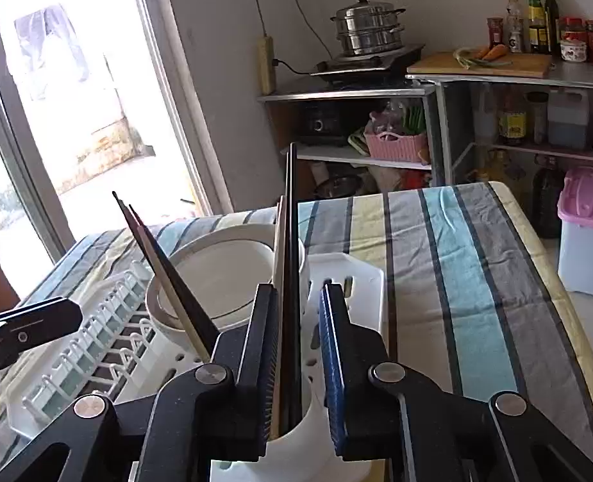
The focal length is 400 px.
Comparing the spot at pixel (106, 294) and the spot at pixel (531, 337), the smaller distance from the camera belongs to the spot at pixel (531, 337).
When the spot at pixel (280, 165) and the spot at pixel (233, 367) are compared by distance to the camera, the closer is the spot at pixel (233, 367).
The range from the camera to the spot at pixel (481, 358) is 0.296 metres.
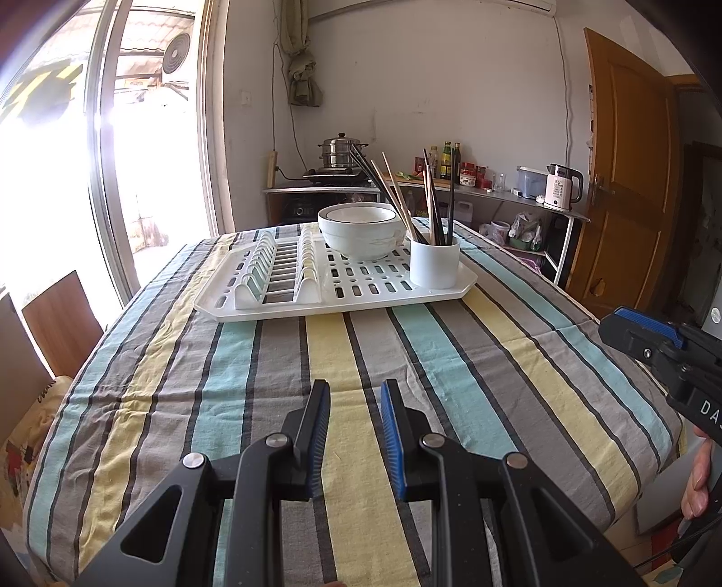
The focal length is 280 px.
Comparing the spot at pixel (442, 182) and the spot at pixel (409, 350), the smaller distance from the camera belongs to the spot at pixel (409, 350).
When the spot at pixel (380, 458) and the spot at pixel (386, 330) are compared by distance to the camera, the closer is the spot at pixel (380, 458).
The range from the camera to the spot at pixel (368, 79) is 1.337 metres.
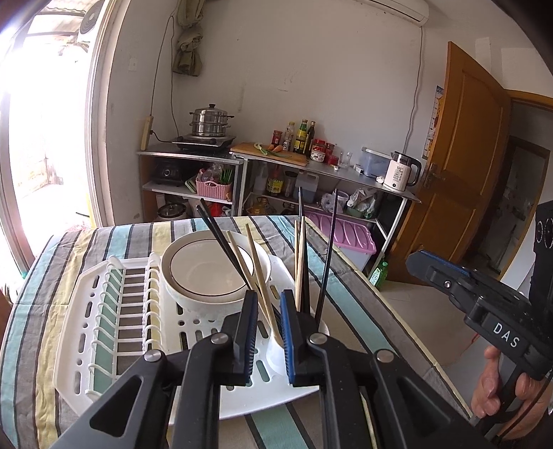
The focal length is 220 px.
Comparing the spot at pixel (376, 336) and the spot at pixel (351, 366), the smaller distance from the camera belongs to the spot at pixel (351, 366).
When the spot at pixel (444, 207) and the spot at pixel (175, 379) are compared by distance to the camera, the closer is the spot at pixel (175, 379).
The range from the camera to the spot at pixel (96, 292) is 0.257 metres.
